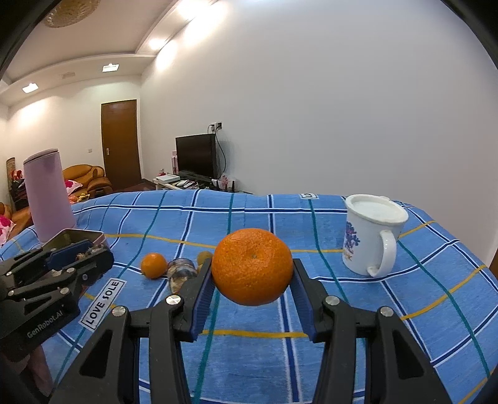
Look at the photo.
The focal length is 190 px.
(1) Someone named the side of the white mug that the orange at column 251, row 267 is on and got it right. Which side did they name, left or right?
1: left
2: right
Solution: 1
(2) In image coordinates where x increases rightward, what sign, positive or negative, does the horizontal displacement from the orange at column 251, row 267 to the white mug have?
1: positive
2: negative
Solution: 1
